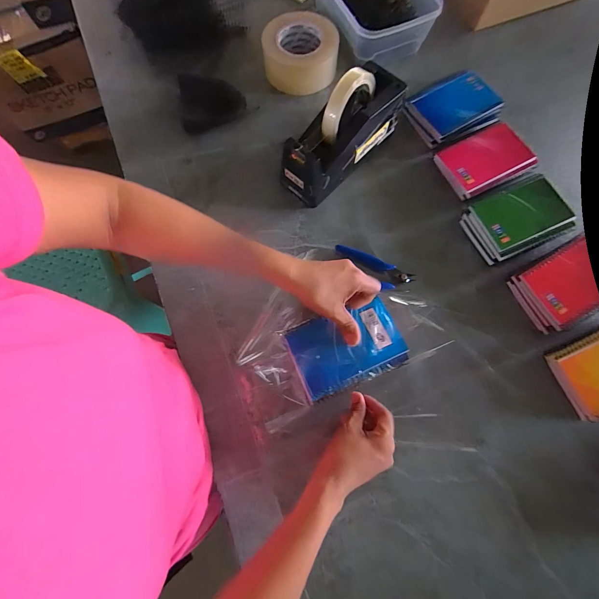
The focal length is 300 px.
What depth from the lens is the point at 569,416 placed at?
386mm

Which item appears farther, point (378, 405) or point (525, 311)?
point (525, 311)

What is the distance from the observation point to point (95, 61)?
1.892 ft

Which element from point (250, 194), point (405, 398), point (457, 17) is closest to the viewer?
point (405, 398)

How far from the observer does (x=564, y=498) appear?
0.36 m

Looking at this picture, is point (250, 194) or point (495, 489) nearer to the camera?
point (495, 489)

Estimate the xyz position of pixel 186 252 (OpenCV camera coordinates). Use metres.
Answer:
(-0.121, -0.050, 0.314)

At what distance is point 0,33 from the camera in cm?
121.0

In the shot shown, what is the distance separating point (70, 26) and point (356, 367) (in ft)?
5.26

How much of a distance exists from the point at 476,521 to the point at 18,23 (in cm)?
213.9

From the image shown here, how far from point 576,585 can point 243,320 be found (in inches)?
20.01

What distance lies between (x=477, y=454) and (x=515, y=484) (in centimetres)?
5.4

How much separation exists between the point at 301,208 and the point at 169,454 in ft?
1.24

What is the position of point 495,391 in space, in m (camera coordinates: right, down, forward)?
(0.265, 0.125, 0.402)

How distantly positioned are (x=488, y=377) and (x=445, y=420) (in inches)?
3.46

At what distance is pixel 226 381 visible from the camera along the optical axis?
0.41 metres

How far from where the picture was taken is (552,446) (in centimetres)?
37.6

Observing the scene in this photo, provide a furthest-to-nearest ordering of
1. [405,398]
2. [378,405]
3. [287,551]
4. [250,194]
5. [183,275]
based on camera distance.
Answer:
[250,194], [183,275], [405,398], [378,405], [287,551]

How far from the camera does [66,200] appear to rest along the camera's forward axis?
0.24 metres

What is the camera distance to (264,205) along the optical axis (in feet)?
1.60

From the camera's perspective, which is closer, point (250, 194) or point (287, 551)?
point (287, 551)

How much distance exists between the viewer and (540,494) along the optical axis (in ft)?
1.18

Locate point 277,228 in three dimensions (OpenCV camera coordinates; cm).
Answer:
(-3.7, -11.2, 47.2)
